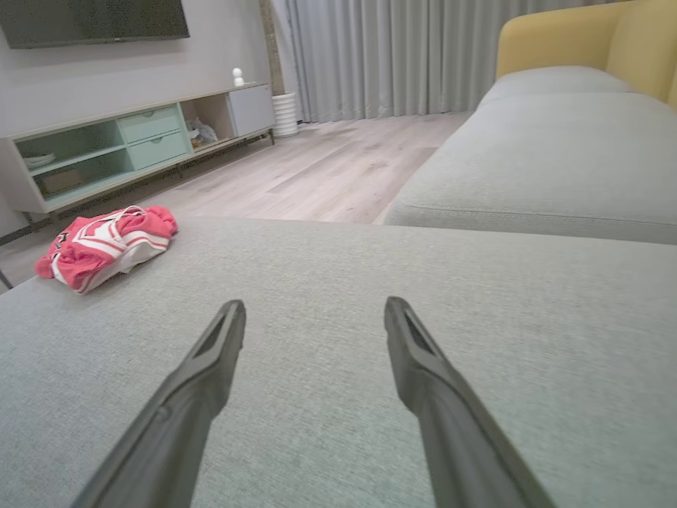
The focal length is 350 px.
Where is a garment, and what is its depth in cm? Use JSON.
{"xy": [106, 244], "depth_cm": 36.6}
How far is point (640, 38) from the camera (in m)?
1.35
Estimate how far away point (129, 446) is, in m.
0.06
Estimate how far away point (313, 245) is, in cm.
38.6
